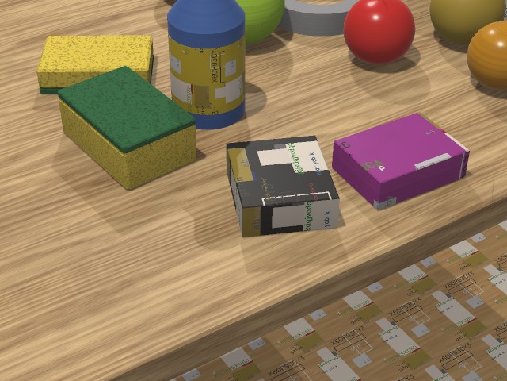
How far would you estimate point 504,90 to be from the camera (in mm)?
820

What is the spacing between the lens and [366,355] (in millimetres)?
1835

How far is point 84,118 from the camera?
726 mm

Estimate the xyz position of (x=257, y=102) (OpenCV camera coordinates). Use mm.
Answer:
(4, -77, 814)

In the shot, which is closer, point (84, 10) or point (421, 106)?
point (421, 106)

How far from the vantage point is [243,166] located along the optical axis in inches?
27.29

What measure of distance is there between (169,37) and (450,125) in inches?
9.74

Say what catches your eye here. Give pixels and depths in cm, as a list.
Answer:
- box (399, 159): 70.3 cm

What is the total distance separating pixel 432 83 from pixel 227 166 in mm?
231

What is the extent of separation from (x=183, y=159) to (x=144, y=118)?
0.045 metres

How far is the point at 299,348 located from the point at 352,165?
1.187 meters

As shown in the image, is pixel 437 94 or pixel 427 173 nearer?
pixel 427 173

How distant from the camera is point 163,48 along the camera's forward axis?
2.916 ft

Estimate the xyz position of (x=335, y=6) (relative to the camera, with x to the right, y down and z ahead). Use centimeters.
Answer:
(8.0, -17.8, 90.6)

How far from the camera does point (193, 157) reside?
74.1cm

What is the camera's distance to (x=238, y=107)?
784 millimetres

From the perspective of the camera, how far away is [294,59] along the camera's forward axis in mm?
873

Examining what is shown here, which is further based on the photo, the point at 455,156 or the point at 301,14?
the point at 301,14
